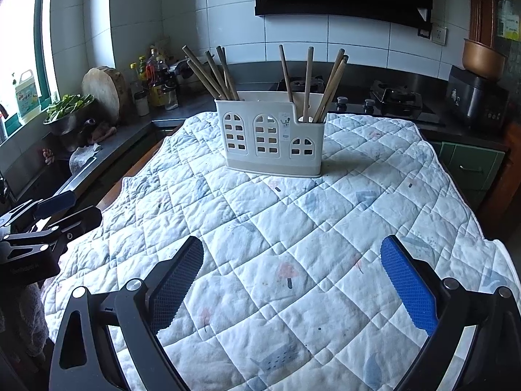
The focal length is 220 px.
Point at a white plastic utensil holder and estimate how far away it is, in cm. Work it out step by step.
Location: (265, 139)
Endpoints: (268, 174), (270, 91)
Size in the image = √((270 - 268)² + (174 - 91)²) = 83 px
Physical size ≈ 15.8 cm
Distance = focal length × physical size / size in the image = 220 × 15.8 / 83 = 41.9 cm
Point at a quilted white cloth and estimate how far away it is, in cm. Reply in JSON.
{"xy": [291, 308], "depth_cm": 22.3}
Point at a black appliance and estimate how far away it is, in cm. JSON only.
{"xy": [476, 99], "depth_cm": 64.4}
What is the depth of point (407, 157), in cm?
47.5
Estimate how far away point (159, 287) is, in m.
0.065
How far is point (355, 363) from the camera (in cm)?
16.3
